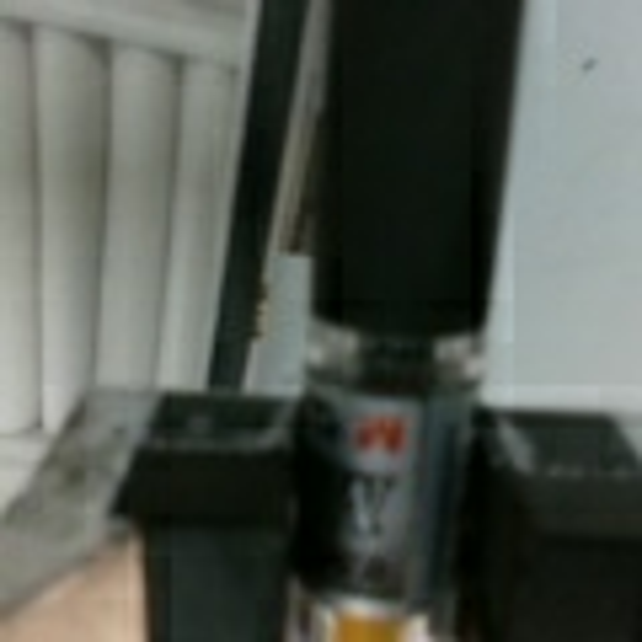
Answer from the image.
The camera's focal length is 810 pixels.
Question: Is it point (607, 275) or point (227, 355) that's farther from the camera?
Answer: Point (607, 275).

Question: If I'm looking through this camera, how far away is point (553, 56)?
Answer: About 213 millimeters.

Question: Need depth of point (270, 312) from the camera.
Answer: About 252 millimeters.

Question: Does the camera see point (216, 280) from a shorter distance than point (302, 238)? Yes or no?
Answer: Yes.

